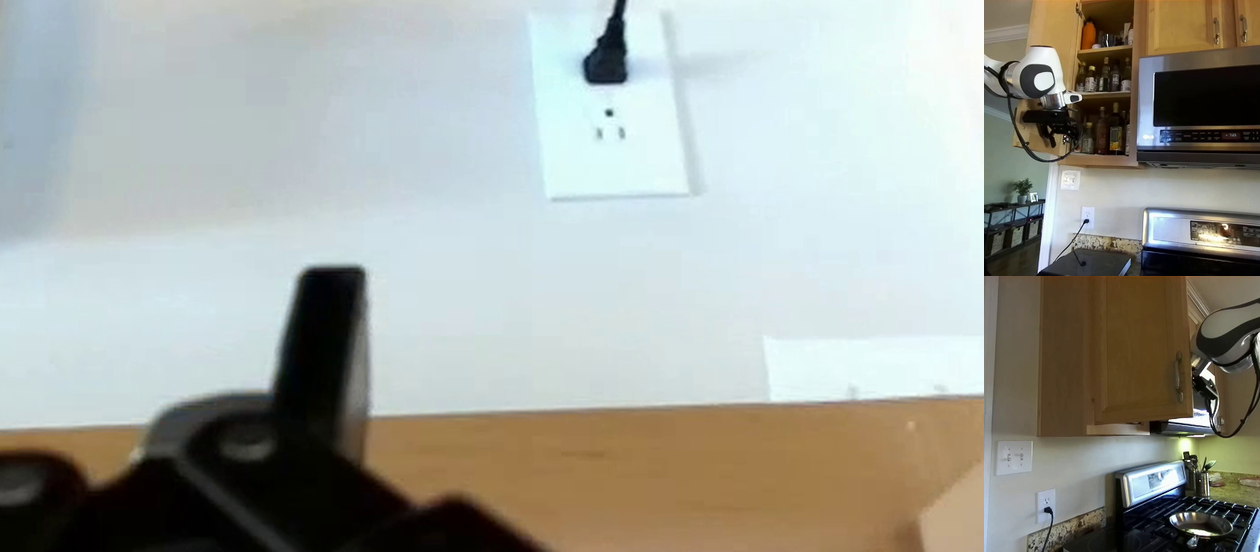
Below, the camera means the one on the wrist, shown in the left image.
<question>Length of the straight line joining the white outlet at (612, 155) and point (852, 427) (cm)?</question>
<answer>~40.7 centimetres.</answer>
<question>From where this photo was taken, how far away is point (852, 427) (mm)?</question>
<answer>~331 millimetres.</answer>
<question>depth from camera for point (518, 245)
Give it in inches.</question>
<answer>~27.5 inches.</answer>
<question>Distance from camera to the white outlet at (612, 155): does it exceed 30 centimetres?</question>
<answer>Yes.</answer>
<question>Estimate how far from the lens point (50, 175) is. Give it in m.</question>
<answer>~0.699 metres.</answer>
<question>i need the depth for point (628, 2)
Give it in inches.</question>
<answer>~30.2 inches.</answer>
